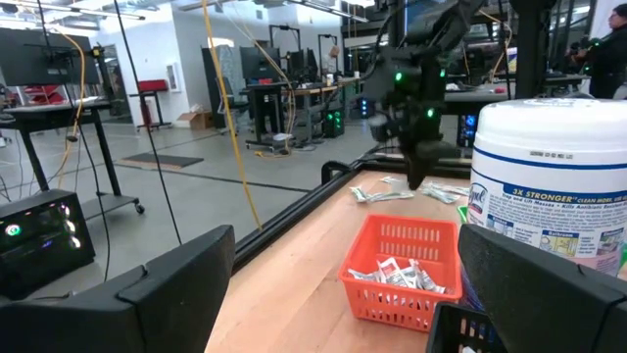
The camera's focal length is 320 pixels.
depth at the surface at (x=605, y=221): 20.5 cm
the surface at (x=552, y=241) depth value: 21.5 cm
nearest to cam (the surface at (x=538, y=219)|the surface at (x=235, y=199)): The surface at (x=538, y=219)
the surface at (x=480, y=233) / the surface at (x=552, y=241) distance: 16.6 cm
